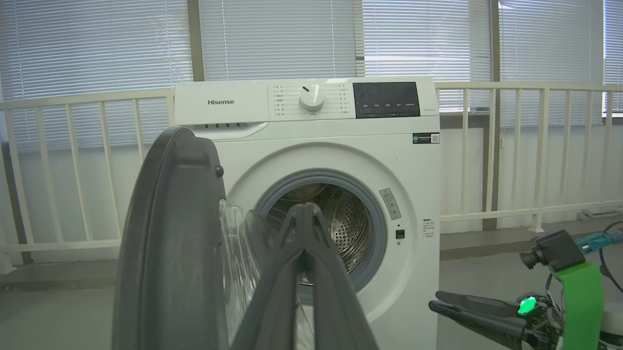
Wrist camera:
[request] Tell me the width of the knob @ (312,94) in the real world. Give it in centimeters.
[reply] ~5.1 centimeters
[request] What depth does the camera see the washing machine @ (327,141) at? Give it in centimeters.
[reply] ~52.1 centimeters
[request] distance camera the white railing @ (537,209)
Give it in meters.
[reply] ~1.264 meters
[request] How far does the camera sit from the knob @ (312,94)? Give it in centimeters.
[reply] ~50.3 centimeters
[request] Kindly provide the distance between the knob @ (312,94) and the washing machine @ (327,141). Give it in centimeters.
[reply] ~10.4 centimeters
